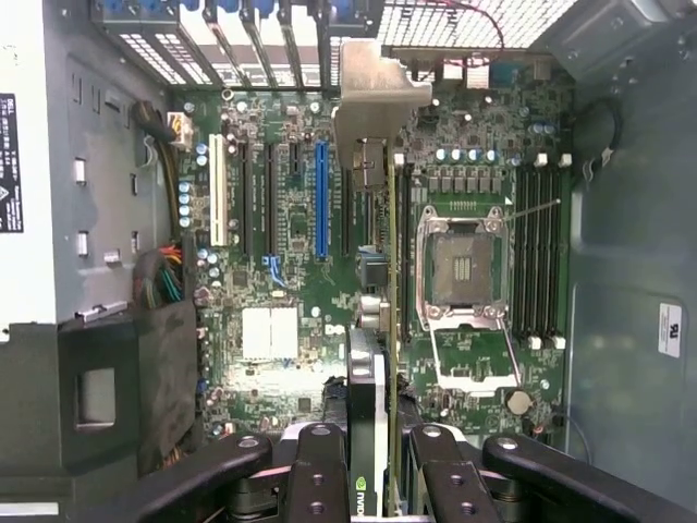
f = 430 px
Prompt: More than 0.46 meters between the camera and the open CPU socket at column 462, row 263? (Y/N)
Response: N

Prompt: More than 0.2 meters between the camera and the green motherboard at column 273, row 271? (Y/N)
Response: Y

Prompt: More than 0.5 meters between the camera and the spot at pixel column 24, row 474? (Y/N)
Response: N

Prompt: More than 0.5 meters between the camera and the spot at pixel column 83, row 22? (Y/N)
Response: N

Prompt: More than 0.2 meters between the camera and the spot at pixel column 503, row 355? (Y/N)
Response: Y

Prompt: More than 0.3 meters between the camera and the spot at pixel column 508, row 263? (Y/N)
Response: Y

